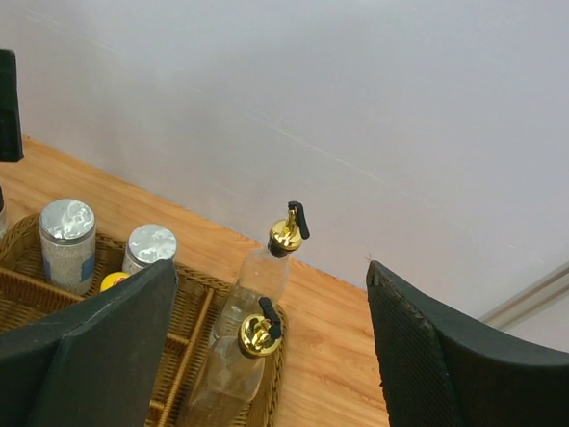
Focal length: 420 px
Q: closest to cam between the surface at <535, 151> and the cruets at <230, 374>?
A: The closer one is the cruets at <230, 374>.
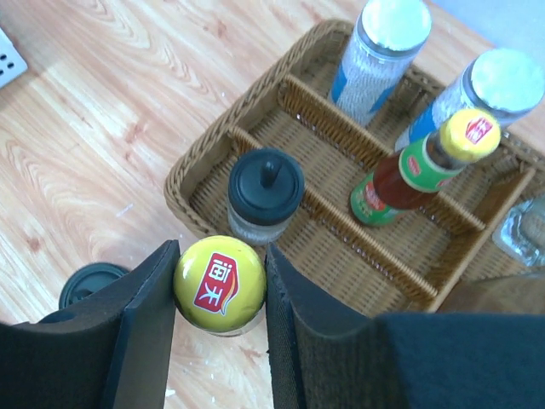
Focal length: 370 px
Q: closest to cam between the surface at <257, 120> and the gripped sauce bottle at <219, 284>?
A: The closer one is the gripped sauce bottle at <219, 284>.
